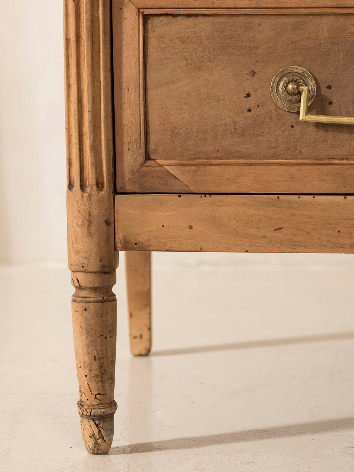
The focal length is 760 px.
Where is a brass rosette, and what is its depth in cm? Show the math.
Pixel: (283, 84)
Edges: (276, 104), (306, 70)
Span in the image = √((306 - 276)² + (104 - 70)²) = 45 px
Real span ≈ 4.2 cm
Depth = focal length · real span / span in the image = 760 · 4.2 / 45 = 70.9 cm
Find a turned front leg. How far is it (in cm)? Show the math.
Pixel: (95, 356)
Edges: (92, 274), (98, 453)
Span in the image = √((98 - 92)² + (453 - 274)²) = 179 px
Real span ≈ 17.5 cm
Depth = focal length · real span / span in the image = 760 · 17.5 / 179 = 74.3 cm
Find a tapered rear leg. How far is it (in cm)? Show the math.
Pixel: (139, 300)
Edges: (138, 251), (140, 355)
Span in the image = √((140 - 138)² + (355 - 251)²) = 104 px
Real span ≈ 14.3 cm
Depth = focal length · real span / span in the image = 760 · 14.3 / 104 = 104.5 cm
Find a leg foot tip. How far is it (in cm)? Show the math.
Pixel: (97, 433)
Edges: (96, 454), (98, 416)
Span in the image = √((98 - 96)² + (454 - 416)²) = 38 px
Real span ≈ 3.8 cm
Depth = focal length · real span / span in the image = 760 · 3.8 / 38 = 76.0 cm
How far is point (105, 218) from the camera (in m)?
0.728
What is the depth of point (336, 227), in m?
0.720
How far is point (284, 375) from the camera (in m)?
0.981
